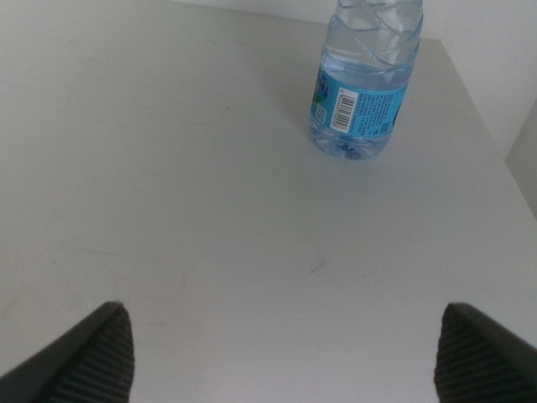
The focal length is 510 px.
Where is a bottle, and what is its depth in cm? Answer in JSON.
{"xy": [369, 50], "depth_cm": 33.9}
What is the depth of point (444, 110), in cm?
47.7
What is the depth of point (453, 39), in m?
0.592
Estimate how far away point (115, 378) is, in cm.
10.6
